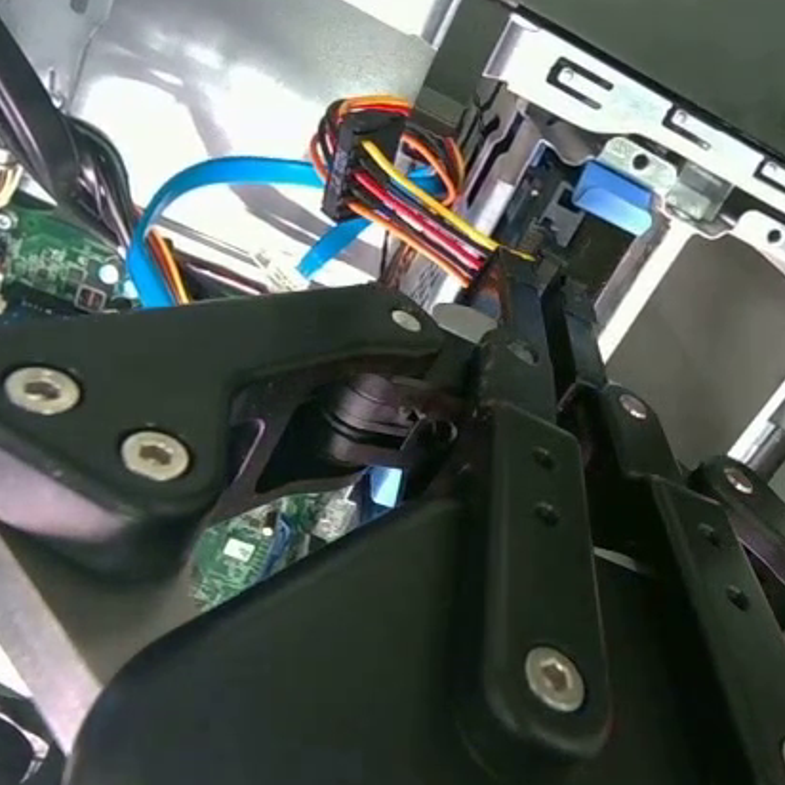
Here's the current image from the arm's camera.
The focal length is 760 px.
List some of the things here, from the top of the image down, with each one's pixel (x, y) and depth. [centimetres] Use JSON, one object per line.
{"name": "blue flat cable", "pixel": [303, 168], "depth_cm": 19.6}
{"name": "blue flat cable", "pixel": [340, 237], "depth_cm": 25.7}
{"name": "green circuit board", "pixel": [48, 254], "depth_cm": 30.3}
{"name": "green circuit board", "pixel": [233, 555], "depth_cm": 38.2}

